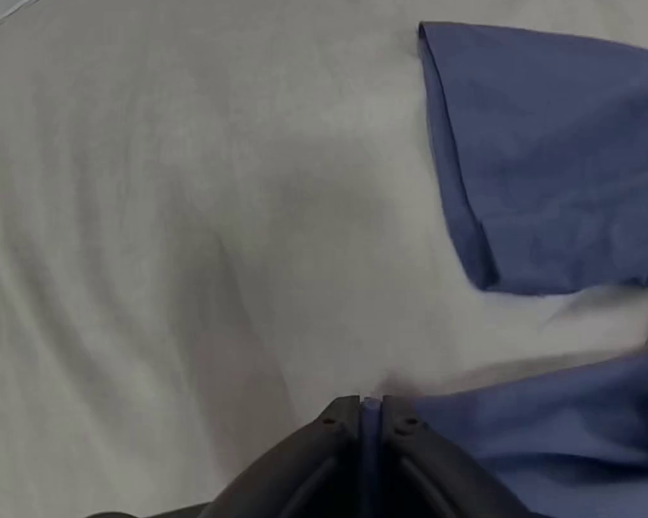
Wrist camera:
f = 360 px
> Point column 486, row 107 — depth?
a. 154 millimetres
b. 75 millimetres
a
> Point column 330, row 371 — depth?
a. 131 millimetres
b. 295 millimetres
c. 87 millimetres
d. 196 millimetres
a
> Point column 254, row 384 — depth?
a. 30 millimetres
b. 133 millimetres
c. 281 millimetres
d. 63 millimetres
b
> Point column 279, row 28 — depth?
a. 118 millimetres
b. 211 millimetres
b
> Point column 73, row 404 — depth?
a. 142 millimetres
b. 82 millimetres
a
